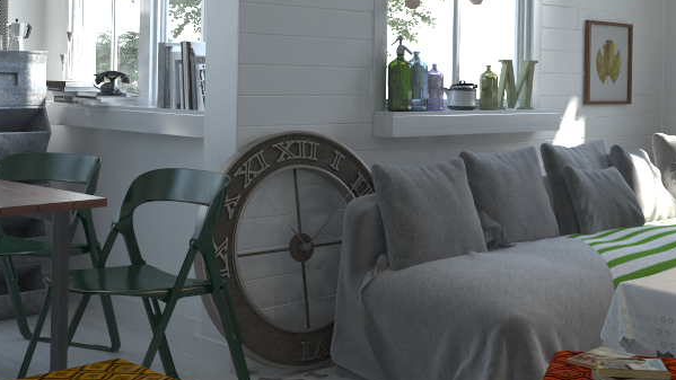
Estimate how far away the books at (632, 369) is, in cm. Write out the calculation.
Endpoints: (594, 368), (666, 368)
Physical size ~ 20.4 cm
Size in pixels = 666 - 594 = 72 px
Focal length ~ 1000 px
Distance = focal length * physical size / size in pixels = 1000 * 20.4 / 72 = 283.3 cm
